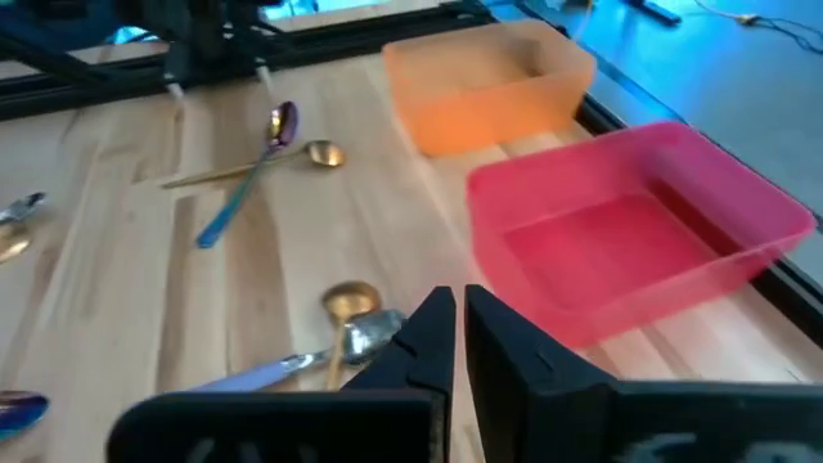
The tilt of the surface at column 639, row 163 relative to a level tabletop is 80 deg.
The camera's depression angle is 47 deg.
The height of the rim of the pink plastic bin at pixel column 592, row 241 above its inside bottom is 6.8 cm.
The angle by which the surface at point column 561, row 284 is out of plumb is 89 deg.
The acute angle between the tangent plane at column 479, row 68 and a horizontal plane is 84 deg.
